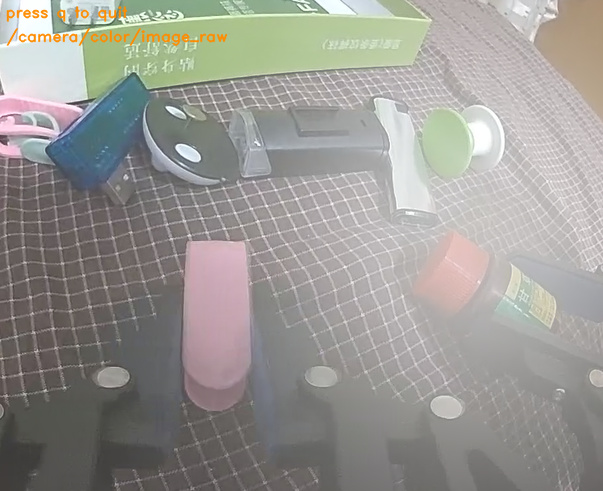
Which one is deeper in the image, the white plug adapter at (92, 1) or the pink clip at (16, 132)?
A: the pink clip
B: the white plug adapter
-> B
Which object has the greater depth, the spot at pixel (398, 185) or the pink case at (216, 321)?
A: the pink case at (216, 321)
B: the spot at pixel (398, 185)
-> B
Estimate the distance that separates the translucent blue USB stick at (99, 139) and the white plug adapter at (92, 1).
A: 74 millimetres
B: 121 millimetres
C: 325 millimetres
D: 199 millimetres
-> B
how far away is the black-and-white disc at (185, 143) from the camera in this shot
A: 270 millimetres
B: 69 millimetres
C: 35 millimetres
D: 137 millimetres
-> D
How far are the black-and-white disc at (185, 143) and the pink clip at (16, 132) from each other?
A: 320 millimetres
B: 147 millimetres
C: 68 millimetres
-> C
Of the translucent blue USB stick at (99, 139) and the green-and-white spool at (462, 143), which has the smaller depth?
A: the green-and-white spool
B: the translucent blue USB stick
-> B
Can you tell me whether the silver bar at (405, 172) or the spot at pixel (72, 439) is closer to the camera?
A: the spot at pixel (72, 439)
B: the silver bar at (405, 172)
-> A
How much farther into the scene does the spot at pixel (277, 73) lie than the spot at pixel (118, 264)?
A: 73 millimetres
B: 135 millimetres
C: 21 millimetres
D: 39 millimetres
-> A
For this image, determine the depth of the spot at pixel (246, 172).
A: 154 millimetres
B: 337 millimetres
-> A
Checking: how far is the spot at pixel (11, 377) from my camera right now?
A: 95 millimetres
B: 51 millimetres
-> A
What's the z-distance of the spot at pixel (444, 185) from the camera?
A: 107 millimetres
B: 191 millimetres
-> B
